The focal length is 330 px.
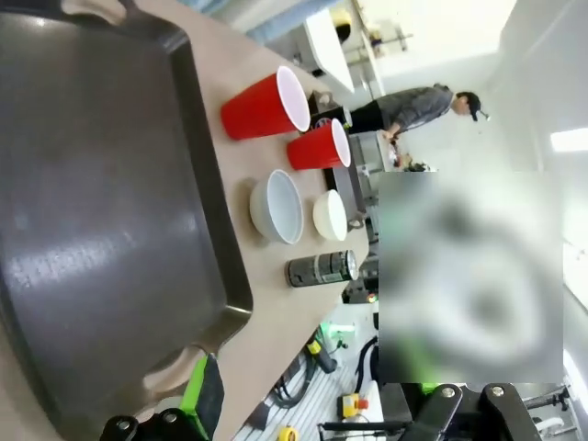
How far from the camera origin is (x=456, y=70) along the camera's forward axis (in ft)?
10.74

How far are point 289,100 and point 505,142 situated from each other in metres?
4.08

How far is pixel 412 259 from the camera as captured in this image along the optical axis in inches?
4.24

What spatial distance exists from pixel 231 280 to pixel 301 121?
0.23 meters

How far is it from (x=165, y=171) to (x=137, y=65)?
0.434ft

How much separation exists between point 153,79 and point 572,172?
154.54 inches

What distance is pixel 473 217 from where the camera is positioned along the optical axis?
0.341 ft

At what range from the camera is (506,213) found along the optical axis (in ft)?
0.33

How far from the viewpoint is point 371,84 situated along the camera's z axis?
323.5 cm

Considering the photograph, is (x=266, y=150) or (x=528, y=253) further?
(x=266, y=150)

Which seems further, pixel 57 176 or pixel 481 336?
pixel 57 176

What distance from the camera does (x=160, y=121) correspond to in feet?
1.17

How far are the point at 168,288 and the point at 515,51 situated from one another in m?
4.20

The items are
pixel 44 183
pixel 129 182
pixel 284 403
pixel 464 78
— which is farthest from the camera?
pixel 464 78

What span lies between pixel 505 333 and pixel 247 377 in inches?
14.82

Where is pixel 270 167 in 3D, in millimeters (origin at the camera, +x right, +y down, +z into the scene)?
(-28, -103, 564)

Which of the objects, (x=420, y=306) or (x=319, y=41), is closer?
(x=420, y=306)

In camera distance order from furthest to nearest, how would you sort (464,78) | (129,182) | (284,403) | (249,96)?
(464,78) → (284,403) → (249,96) → (129,182)

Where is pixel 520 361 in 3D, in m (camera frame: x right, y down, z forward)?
(0.079, 0.045, 0.087)

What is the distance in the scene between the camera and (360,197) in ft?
3.28

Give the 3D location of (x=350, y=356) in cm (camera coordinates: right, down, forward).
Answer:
(21.8, 43.9, 107.0)

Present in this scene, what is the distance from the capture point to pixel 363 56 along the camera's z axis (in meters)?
3.09

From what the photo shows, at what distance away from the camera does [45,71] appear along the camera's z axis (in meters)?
0.22
